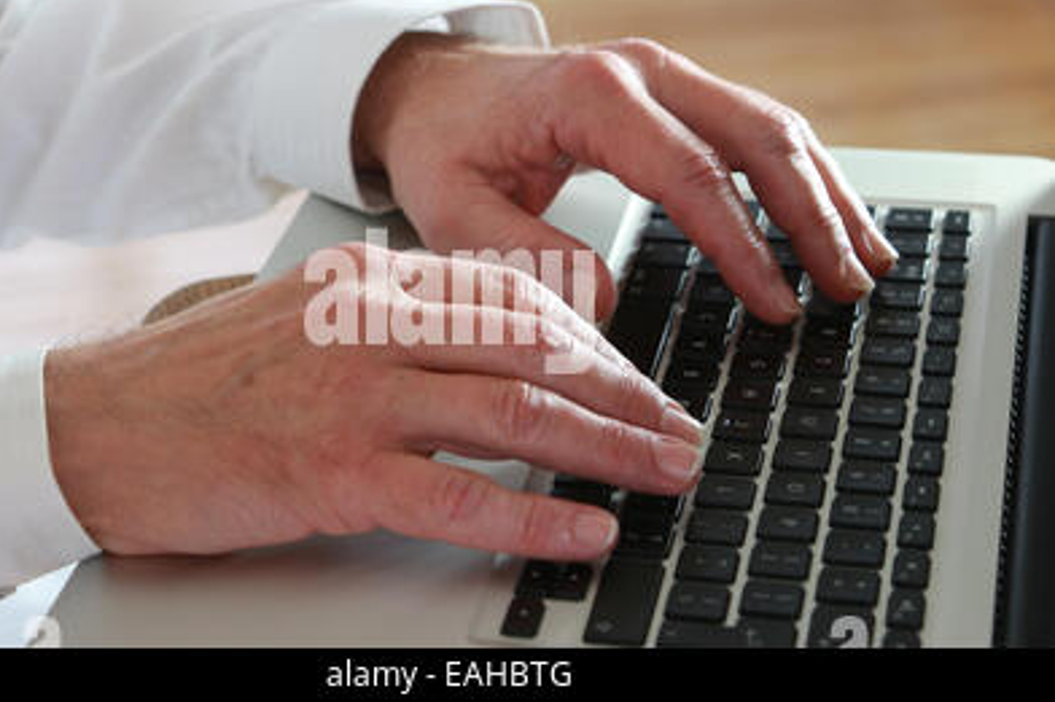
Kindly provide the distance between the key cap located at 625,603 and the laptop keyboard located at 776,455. roughly 81 mm
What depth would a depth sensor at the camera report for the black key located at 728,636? roughly 670 mm
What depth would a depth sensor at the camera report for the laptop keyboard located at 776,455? roughly 737 mm
